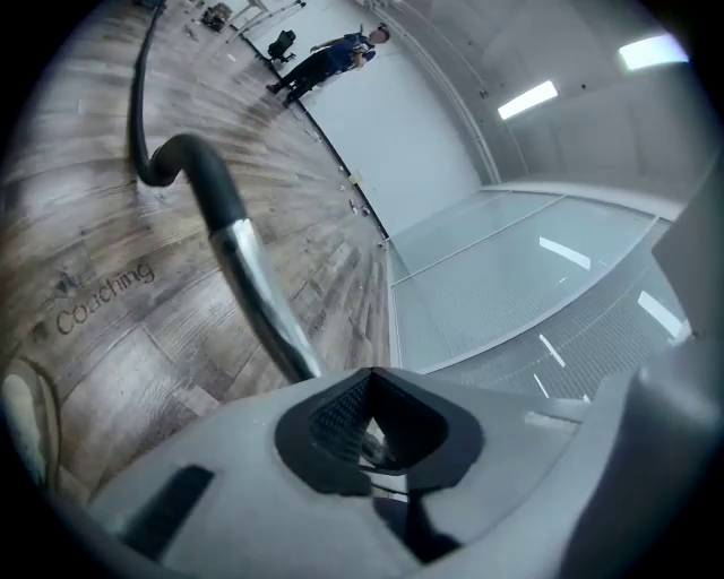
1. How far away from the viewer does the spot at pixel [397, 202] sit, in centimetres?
348.8 centimetres.
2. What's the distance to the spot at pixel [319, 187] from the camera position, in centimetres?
127.0 centimetres.
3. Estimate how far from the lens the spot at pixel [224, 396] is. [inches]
9.0 inches.
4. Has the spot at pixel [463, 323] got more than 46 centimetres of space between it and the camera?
Yep.
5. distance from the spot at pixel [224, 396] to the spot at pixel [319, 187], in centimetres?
146.8 centimetres.
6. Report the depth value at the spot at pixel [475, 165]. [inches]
114.4 inches.
